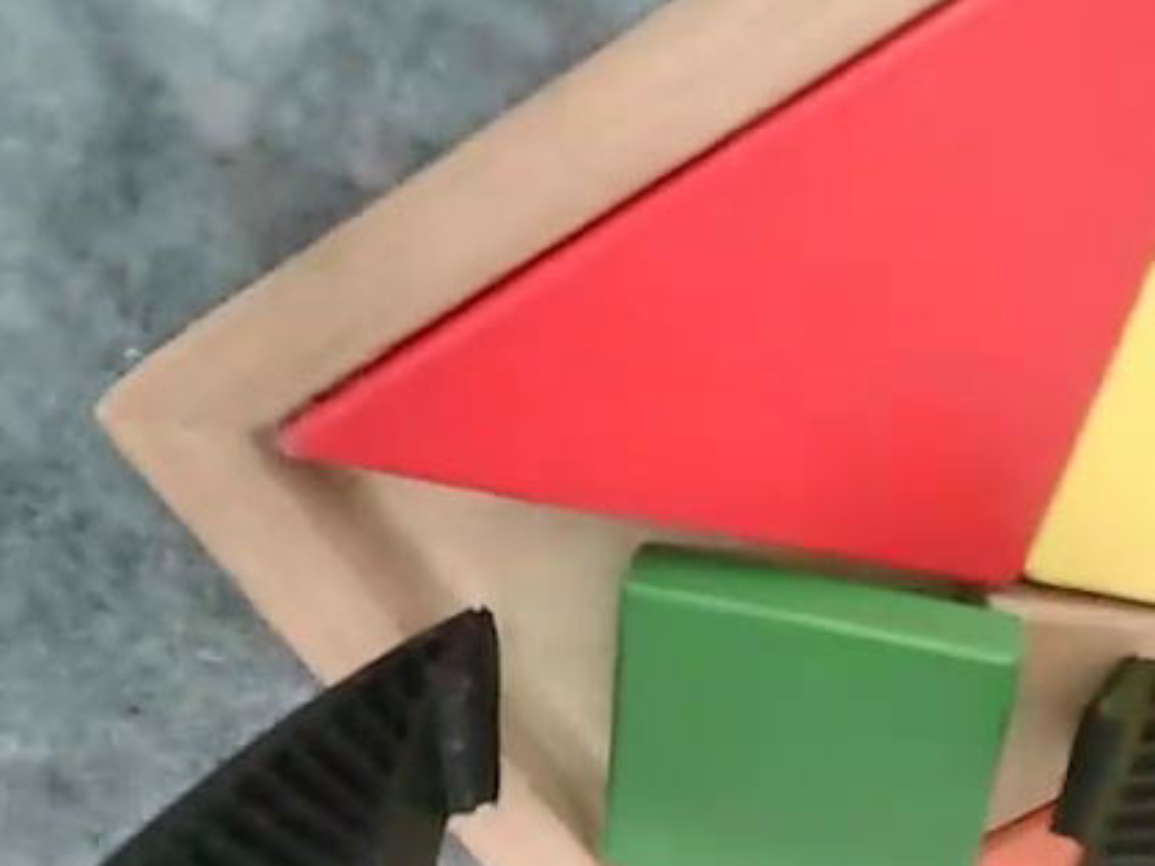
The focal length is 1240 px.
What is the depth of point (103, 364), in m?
0.115
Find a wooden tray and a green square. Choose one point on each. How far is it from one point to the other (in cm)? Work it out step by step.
Wooden tray: pixel (567, 180), depth ≈ 10.0 cm
Green square: pixel (809, 749), depth ≈ 11.6 cm
Difference across the image ≈ 5.5 cm
Depth difference = 11.6 − 10.0 = 1.6 cm
Total distance = √(difference across the image² + depth difference²) = √(5.5² + 1.6²) = 5.7 cm
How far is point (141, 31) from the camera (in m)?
0.102
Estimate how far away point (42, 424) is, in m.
0.118
